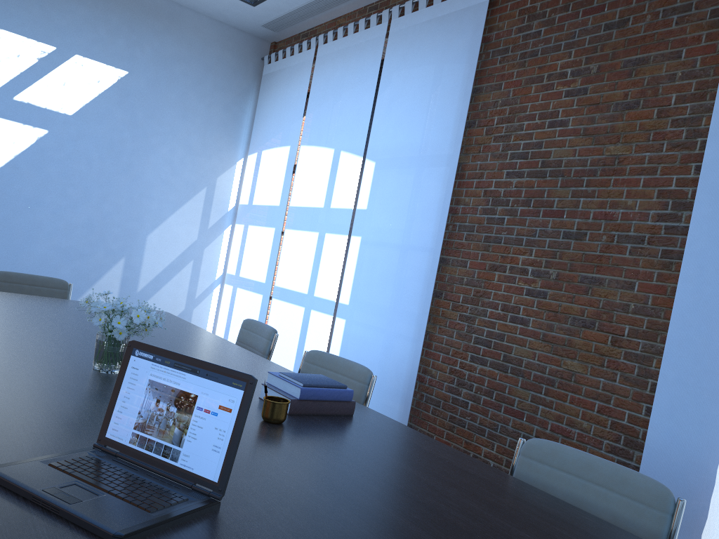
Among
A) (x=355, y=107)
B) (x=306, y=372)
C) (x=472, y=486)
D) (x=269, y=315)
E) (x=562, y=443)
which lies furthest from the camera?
(x=269, y=315)

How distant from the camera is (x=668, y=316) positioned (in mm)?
3336

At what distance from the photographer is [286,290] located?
256 inches

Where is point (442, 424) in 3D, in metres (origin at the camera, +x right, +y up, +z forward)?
(0.61, -0.96, 4.56)

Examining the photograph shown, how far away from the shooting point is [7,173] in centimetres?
634

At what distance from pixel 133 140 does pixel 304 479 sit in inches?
249

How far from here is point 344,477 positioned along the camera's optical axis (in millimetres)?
1658

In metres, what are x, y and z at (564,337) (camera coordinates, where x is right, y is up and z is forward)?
(1.26, -0.26, 3.84)

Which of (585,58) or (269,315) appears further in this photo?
(269,315)

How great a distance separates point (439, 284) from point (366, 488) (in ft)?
10.8

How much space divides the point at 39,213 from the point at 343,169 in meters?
3.29

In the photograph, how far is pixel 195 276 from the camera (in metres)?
7.63

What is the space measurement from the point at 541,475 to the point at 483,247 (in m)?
2.61

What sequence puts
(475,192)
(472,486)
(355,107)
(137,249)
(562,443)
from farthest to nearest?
1. (137,249)
2. (355,107)
3. (475,192)
4. (562,443)
5. (472,486)

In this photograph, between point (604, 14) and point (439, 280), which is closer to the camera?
point (604, 14)

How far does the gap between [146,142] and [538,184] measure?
15.6ft

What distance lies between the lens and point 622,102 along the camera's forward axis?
12.2 feet

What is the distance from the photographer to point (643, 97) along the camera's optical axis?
3.62 m

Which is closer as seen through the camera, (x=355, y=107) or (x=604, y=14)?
(x=604, y=14)

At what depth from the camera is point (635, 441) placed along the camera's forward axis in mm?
3389

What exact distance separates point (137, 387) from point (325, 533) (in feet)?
1.85

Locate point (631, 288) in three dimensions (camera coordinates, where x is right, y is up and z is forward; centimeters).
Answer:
(154, 4, 353)

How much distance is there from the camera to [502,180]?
14.5 ft
